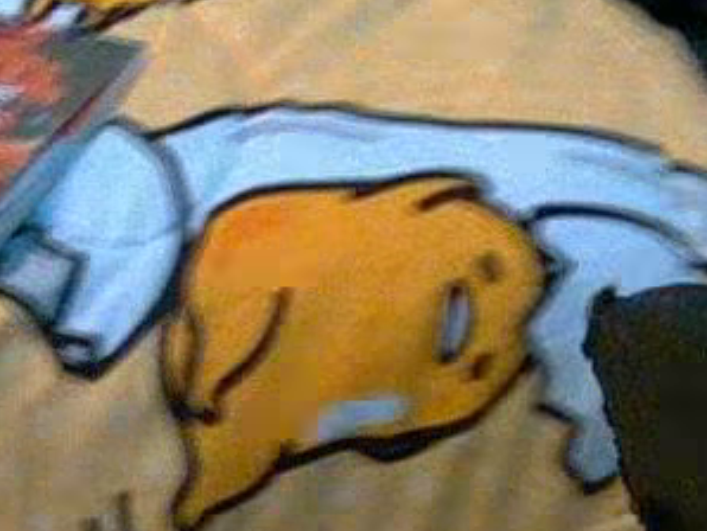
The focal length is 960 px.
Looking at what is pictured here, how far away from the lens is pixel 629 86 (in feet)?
1.507

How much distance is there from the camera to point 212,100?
0.422 meters

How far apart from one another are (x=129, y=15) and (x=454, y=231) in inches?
7.98

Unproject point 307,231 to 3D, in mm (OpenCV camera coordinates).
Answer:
(-20, -13, 383)

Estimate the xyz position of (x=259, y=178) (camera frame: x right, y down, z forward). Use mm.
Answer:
(-40, -35, 395)

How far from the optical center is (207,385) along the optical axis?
0.362 m

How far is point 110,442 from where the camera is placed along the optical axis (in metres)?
0.356

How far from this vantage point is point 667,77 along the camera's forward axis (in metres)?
0.476

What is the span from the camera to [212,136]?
40.8 cm

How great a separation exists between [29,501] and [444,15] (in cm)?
30.5

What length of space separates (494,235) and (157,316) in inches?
5.36

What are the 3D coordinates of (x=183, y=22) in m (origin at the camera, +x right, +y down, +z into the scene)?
(-0.084, -0.120, 0.464)

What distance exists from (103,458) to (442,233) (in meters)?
0.158

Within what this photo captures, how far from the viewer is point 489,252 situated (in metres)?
0.388

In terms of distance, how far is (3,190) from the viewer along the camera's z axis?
1.162ft

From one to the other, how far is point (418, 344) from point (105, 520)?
13.7 centimetres

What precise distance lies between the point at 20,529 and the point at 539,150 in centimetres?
26.0

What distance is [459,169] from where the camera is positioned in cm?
40.5
